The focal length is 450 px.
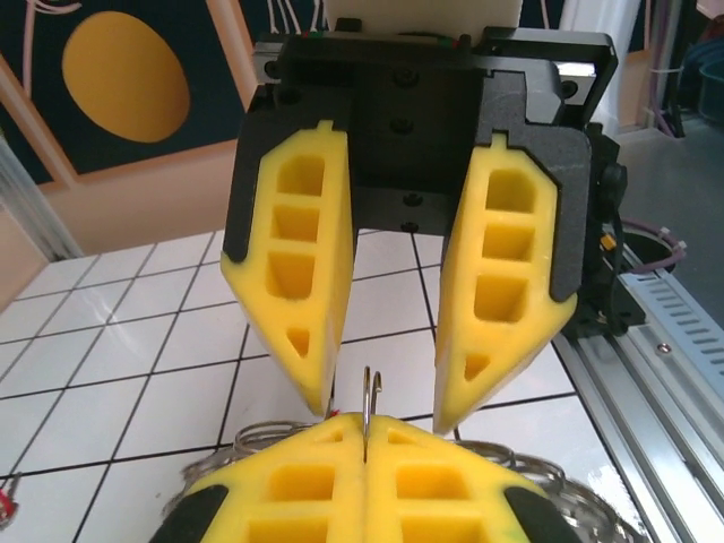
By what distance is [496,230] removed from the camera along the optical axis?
0.099m

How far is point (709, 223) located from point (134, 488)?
617 mm

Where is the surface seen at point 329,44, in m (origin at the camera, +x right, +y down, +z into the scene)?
(-0.008, -0.059, 0.114)

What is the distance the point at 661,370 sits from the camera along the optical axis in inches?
13.73

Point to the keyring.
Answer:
(368,394)

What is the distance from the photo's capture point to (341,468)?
7.0 centimetres

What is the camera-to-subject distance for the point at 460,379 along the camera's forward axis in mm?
92

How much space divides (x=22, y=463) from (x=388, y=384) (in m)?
0.346

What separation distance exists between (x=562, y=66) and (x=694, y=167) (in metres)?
0.592

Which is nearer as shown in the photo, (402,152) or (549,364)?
(402,152)

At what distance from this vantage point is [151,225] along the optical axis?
30.87 inches

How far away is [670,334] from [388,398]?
24.4cm

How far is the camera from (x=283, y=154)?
0.106 metres

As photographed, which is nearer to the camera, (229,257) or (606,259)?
(229,257)

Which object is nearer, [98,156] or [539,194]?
[539,194]

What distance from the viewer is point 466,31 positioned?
0.392 feet

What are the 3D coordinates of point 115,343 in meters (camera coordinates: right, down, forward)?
(-0.288, 0.082, 0.525)

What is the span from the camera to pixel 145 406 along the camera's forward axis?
43.5 centimetres
